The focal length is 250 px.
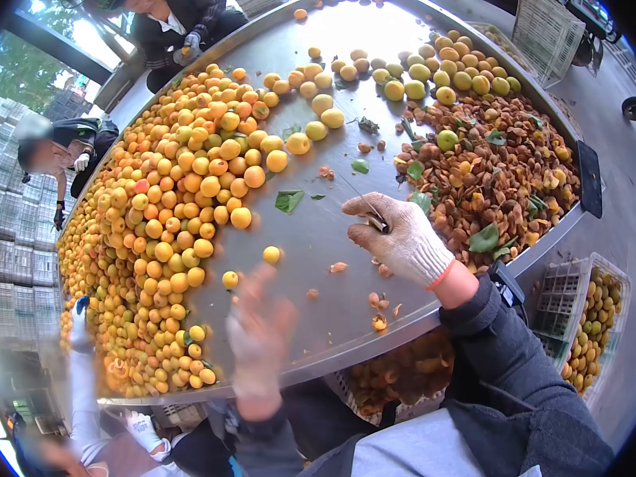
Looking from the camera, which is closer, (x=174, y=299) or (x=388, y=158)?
(x=388, y=158)

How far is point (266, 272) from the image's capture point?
29.0 cm

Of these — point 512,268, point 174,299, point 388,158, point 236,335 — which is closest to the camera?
point 236,335

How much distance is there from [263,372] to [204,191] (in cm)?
39.8

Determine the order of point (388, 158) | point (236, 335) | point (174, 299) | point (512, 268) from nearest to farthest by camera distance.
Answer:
point (236, 335), point (512, 268), point (388, 158), point (174, 299)

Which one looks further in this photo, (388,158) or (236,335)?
(388,158)

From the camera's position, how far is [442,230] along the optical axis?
0.381 m

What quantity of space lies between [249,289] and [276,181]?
0.290m

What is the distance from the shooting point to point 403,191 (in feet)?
1.393

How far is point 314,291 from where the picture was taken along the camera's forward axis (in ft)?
1.400

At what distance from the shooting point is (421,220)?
9.97 inches

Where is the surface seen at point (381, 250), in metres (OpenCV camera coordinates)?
(0.068, 0.012, 0.255)

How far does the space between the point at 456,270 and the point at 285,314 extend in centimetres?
19.2

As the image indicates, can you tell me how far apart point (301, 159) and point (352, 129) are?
0.417 ft

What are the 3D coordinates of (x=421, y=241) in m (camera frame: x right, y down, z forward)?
(0.108, 0.003, 0.239)

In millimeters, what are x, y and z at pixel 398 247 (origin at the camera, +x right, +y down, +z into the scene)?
(84, 9, 245)

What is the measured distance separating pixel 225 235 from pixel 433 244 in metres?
0.427

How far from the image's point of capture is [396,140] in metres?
0.446

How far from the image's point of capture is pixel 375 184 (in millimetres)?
441

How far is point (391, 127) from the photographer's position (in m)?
0.452

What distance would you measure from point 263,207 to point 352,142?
0.750 ft

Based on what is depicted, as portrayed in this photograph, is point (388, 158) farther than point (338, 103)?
No

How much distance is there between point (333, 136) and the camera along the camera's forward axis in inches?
19.36
